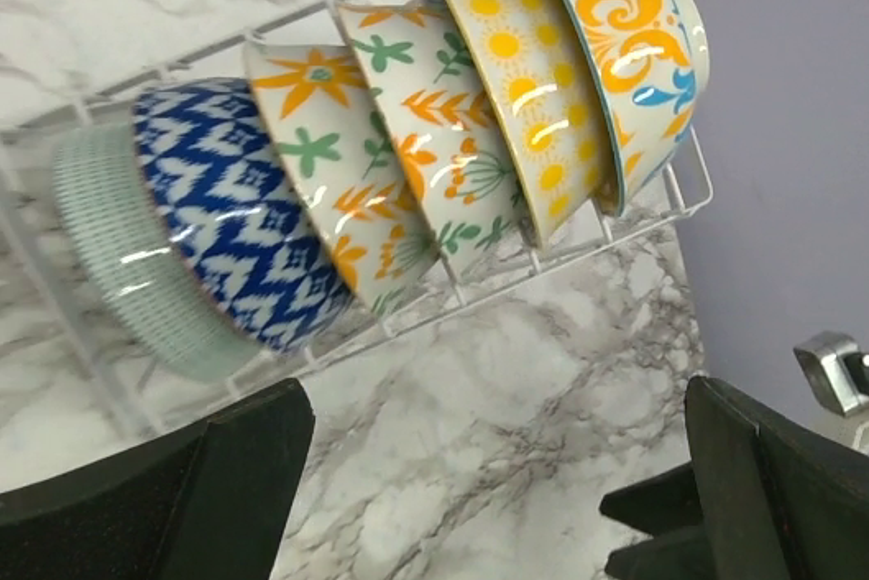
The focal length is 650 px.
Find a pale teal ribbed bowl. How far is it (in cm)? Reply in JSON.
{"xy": [94, 230], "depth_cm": 21.2}
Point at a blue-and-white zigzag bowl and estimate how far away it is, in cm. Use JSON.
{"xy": [235, 230], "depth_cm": 21.2}
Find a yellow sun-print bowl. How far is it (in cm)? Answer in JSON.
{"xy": [526, 89], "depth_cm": 21.6}
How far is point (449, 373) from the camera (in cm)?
45.4
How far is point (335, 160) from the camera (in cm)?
21.4
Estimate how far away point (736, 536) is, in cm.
11.6
